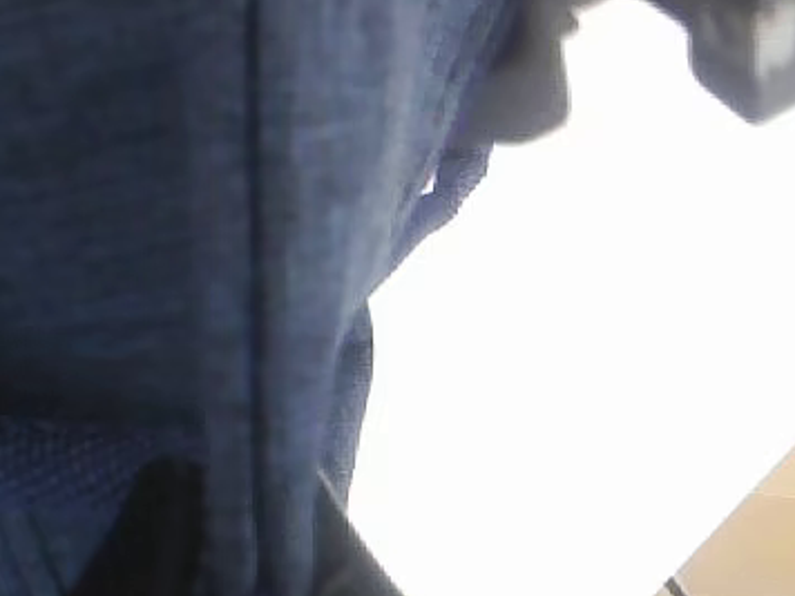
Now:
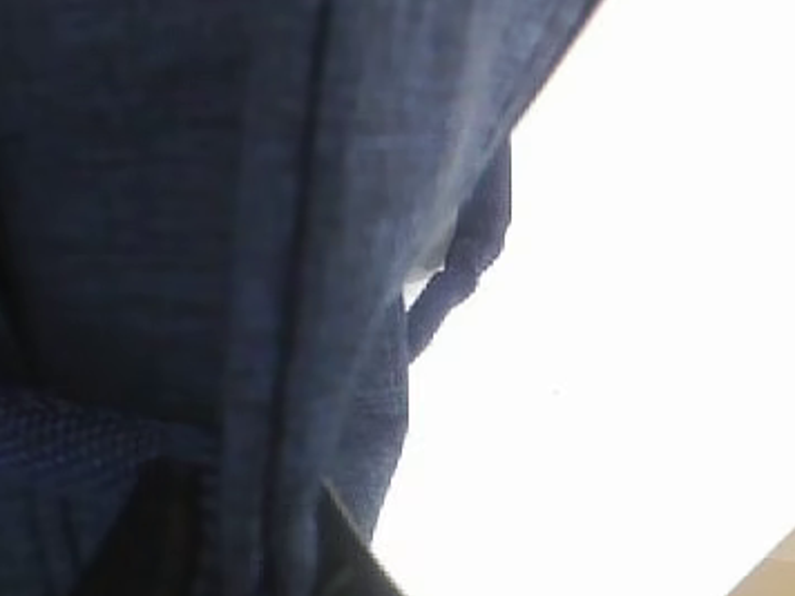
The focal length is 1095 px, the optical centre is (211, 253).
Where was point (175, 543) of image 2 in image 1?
on the gripper
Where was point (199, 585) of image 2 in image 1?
on the gripper
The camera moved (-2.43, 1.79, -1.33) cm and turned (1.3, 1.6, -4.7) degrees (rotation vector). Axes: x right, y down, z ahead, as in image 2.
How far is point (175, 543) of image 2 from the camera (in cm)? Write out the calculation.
Match in image 1: it moves with the camera, so can't triangulate
Depth by eye ~ 9.7 cm
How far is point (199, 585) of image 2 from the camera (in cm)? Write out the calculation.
Match in image 1: it moves with the camera, so can't triangulate
Depth by eye ~ 9.1 cm
